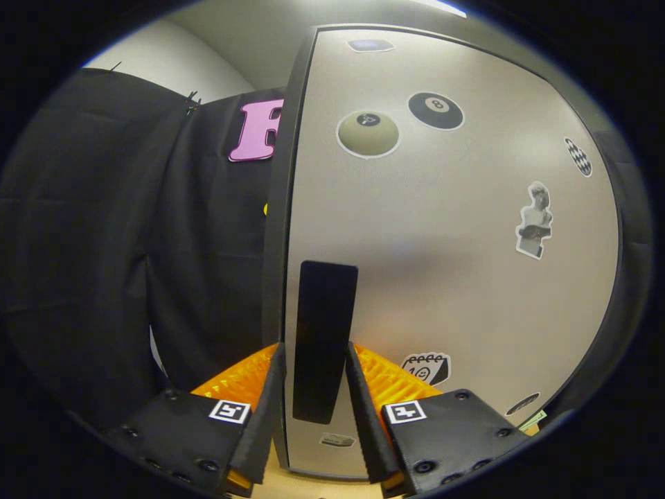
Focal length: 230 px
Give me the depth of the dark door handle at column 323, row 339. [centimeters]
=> 14.8 centimeters
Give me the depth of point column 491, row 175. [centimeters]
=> 12.3 centimeters
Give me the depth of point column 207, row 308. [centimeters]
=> 54.6 centimeters
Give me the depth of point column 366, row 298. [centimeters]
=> 14.5 centimeters
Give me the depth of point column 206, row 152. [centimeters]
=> 52.9 centimeters
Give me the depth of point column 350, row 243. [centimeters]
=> 15.0 centimeters
